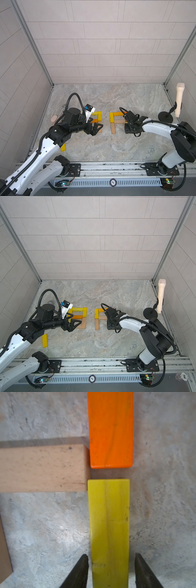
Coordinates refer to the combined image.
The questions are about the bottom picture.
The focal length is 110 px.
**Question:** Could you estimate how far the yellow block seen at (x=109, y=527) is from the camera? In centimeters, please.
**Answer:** 7.8

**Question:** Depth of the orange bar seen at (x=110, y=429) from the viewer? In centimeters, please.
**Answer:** 7.3

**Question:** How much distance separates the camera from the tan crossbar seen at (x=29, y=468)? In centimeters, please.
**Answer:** 8.6

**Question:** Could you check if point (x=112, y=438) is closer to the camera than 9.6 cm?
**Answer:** yes

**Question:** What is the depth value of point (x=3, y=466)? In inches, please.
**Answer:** 3.5

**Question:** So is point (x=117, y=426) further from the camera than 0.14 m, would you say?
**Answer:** no

